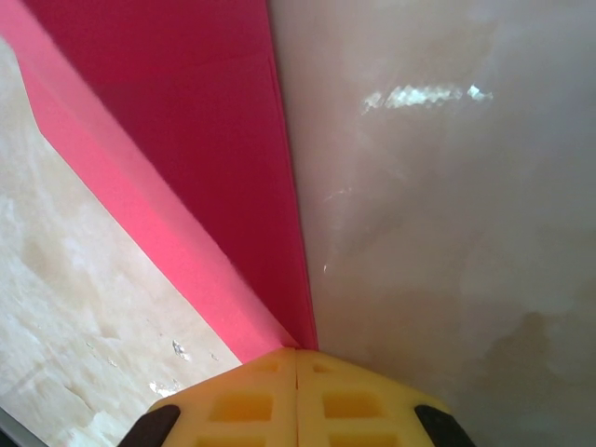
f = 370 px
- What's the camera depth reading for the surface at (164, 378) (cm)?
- 13.4 centimetres
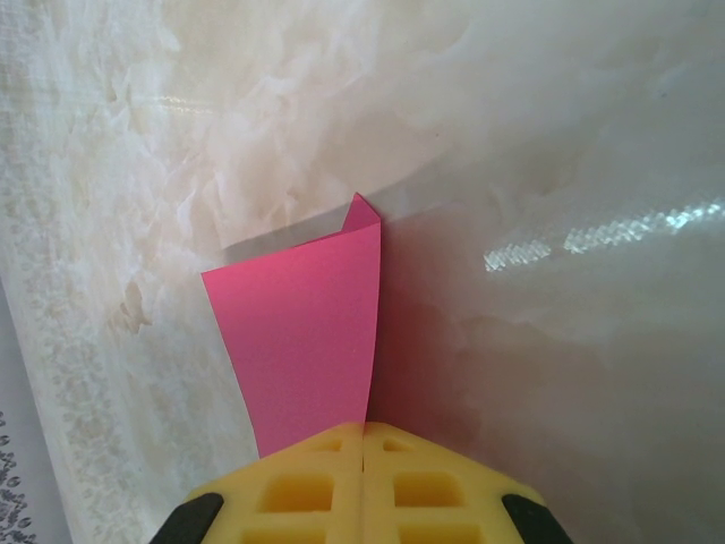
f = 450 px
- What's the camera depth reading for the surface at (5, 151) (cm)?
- 42.0 centimetres
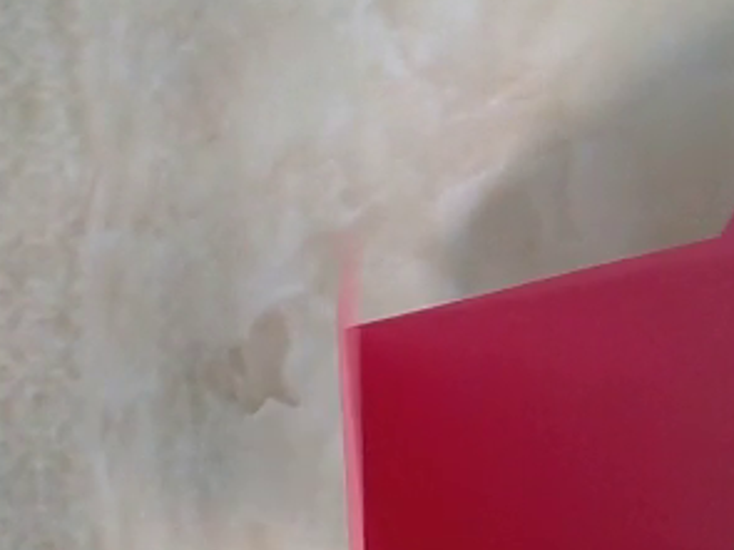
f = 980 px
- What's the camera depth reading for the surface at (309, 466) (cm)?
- 24.0 centimetres
